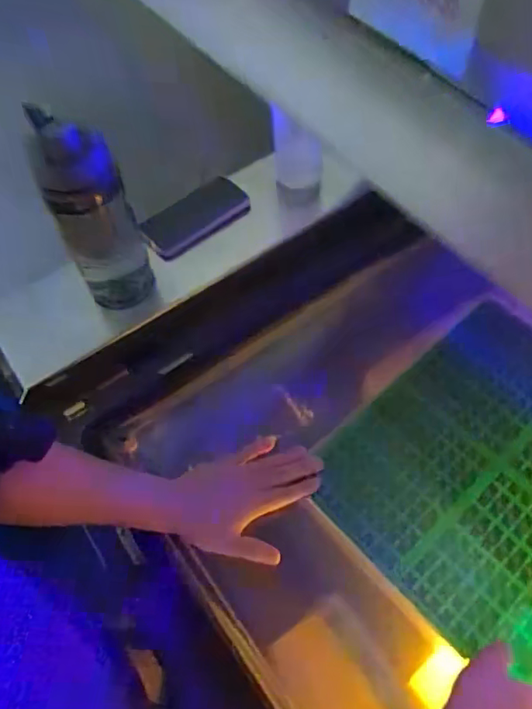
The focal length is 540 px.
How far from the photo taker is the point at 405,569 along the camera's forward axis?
57.7 cm

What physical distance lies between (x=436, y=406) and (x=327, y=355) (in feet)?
0.792

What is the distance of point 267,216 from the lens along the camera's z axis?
32.65 inches

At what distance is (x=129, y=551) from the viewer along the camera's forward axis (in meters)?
0.609

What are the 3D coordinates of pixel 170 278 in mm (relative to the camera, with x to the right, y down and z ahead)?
(-142, -112, 809)

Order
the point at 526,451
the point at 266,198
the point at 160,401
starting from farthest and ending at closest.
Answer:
1. the point at 266,198
2. the point at 160,401
3. the point at 526,451

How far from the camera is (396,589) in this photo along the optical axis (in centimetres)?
57.4

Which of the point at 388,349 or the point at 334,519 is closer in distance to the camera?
the point at 334,519

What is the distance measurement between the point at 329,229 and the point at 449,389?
267mm

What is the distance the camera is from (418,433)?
0.653 metres

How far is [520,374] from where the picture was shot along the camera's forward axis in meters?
0.679

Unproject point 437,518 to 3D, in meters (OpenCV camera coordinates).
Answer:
(0.192, 0.184, 0.607)

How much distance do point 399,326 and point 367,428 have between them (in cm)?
24.9

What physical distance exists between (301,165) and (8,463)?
0.574 m

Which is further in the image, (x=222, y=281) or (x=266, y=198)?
(x=266, y=198)

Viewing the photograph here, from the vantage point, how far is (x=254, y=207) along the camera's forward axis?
2.710ft

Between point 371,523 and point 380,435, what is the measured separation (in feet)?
0.346

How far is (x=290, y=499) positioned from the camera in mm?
603

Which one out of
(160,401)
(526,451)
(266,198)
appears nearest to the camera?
(526,451)

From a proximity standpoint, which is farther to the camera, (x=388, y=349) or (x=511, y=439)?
(x=388, y=349)

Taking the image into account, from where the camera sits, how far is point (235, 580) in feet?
2.384

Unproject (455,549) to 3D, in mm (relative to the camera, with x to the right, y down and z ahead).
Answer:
(206, 212, 587)

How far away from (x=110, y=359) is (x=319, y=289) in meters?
0.301
